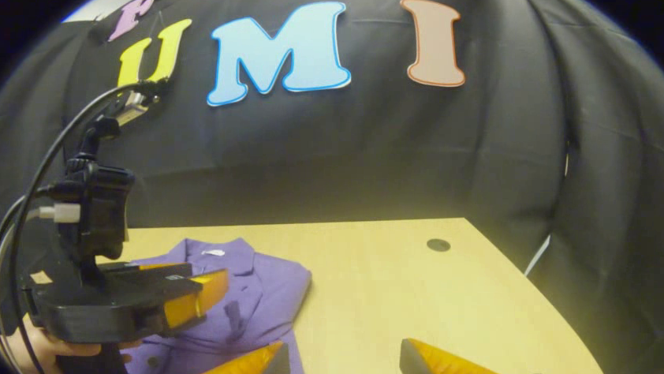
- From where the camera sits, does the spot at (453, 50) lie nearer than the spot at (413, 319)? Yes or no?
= No
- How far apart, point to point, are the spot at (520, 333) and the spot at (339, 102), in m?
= 0.596
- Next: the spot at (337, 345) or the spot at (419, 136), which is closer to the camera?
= spot at (337, 345)
